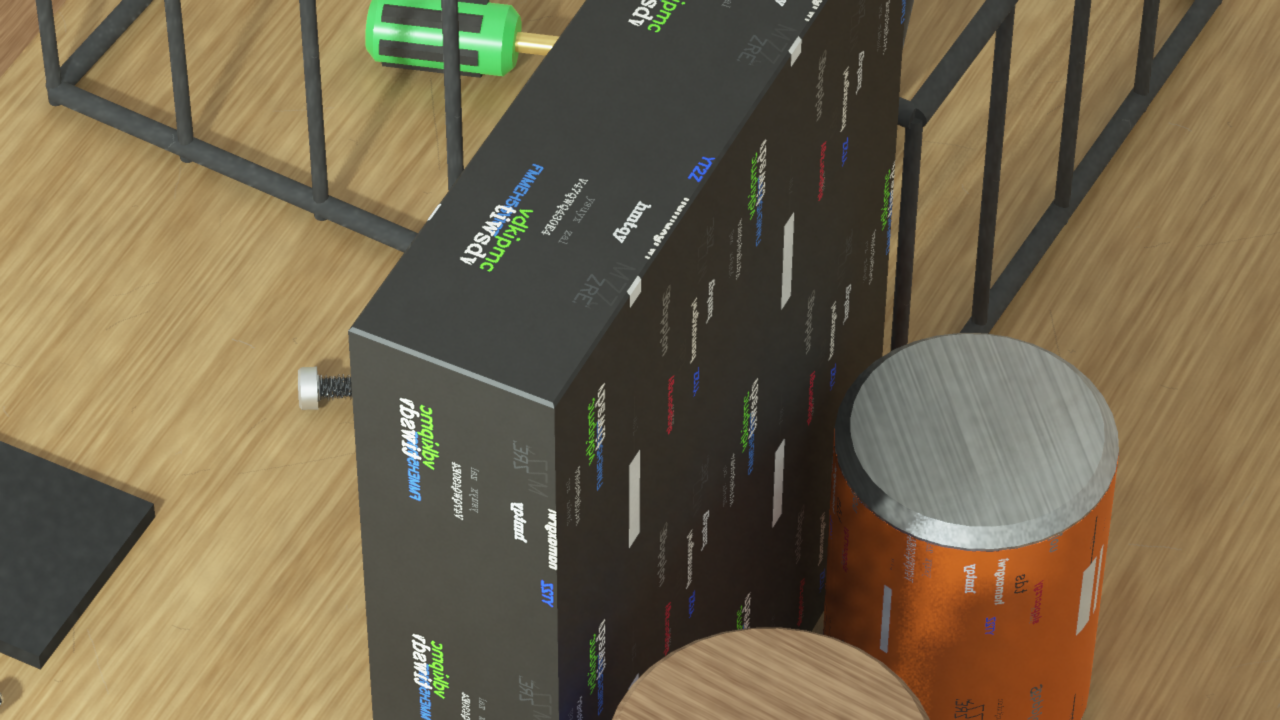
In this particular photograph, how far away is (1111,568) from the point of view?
1320 mm

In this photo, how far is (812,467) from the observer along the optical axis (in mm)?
1242

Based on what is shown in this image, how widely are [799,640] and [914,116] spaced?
0.604 ft

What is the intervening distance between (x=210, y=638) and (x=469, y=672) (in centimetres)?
20.8

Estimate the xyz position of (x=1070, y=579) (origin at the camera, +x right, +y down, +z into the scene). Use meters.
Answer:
(0.112, 0.057, 1.211)

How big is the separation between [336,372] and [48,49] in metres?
0.14

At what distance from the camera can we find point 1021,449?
1.20 meters

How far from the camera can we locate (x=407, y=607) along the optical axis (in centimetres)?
110.2

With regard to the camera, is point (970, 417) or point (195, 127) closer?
point (970, 417)

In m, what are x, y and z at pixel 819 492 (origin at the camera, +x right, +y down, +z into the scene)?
(0.048, 0.036, 1.258)

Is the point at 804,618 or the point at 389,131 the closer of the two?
the point at 804,618

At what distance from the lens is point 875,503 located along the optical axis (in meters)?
1.20

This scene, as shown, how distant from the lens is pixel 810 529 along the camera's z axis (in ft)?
4.14

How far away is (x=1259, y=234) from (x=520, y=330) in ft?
1.41

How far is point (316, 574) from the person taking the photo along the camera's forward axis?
131.7 cm

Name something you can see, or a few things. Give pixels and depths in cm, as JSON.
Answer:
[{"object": "screwdriver", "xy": [420, 42], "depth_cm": 143.5}]

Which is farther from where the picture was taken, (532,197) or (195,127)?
(195,127)

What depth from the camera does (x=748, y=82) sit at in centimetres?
108.7
